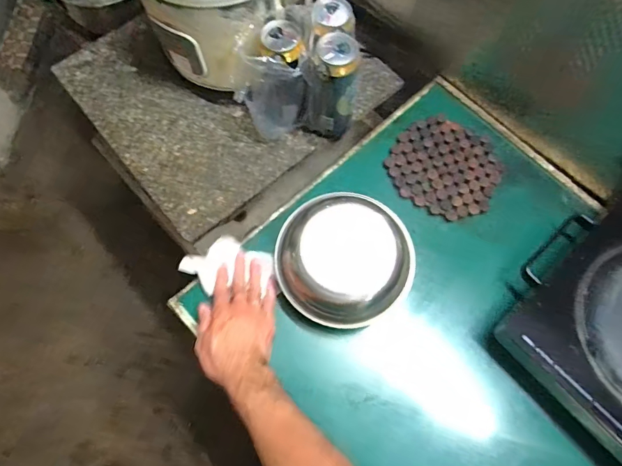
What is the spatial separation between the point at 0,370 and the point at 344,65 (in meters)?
1.630

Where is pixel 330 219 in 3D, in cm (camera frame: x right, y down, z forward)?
(2.6, -1.7, 51.7)

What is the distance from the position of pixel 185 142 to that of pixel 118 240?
0.969 metres

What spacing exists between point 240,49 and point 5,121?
67.50 inches

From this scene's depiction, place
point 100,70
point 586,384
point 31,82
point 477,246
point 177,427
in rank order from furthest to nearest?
point 31,82, point 177,427, point 100,70, point 477,246, point 586,384

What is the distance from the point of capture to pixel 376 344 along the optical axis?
56.4 centimetres

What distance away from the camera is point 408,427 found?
52.9cm

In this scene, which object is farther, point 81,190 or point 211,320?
point 81,190

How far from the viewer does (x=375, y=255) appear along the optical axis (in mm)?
507

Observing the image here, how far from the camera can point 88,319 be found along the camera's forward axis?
4.832ft

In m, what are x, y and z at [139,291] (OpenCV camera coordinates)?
(-0.625, 0.214, 1.462)

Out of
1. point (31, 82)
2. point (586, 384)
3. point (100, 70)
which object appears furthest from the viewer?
point (31, 82)

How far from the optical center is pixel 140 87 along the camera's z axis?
2.468ft

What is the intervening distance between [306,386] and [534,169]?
517 millimetres

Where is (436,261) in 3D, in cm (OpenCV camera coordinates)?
(19.0, 4.3, 60.8)

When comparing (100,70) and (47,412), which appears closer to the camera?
(100,70)

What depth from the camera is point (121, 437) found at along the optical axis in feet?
4.540

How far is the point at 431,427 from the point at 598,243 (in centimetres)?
34.3

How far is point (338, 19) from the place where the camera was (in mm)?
568

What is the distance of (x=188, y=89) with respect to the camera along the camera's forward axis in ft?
2.456

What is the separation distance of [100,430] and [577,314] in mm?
1503

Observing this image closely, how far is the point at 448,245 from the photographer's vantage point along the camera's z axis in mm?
616

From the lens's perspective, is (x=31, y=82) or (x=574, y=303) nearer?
(x=574, y=303)
